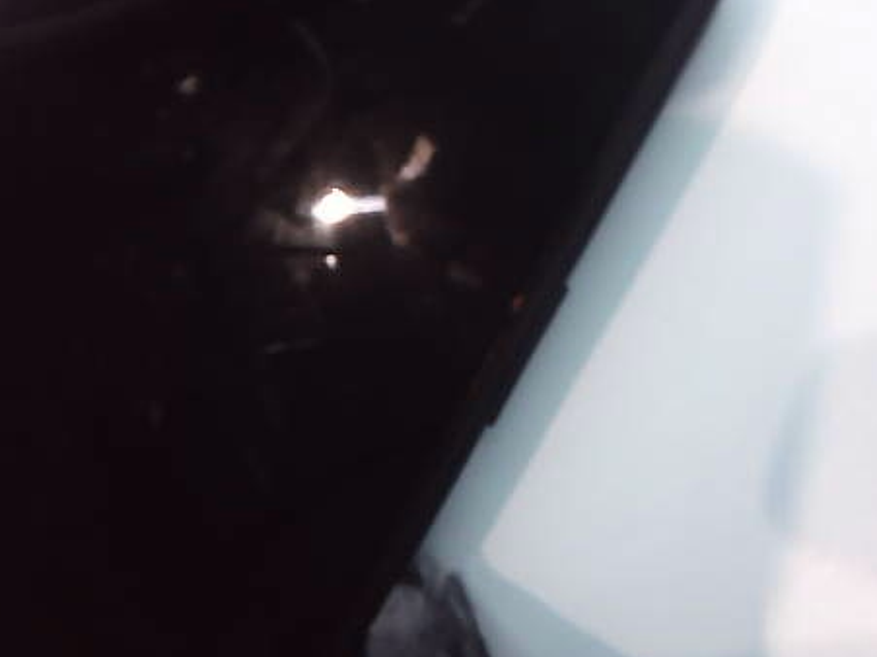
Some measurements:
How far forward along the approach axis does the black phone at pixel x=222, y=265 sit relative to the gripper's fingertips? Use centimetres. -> 2.8 cm
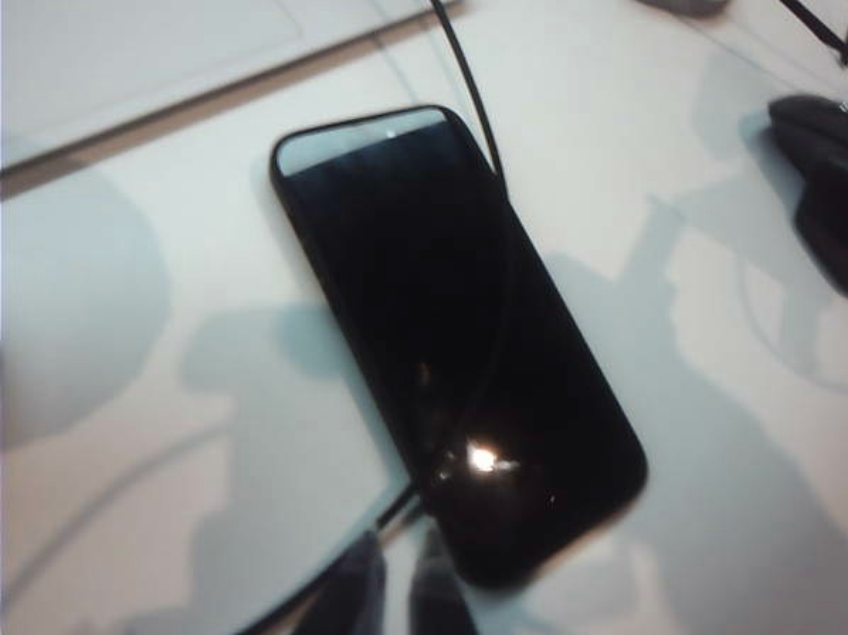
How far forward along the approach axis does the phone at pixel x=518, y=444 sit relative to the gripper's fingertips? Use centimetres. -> 10.0 cm
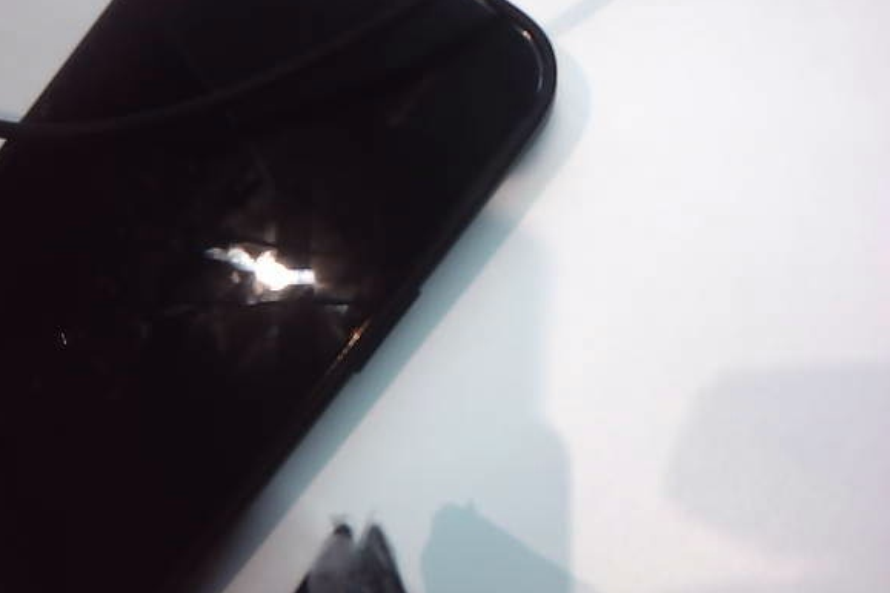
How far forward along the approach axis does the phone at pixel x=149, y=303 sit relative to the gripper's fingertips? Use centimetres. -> 4.8 cm
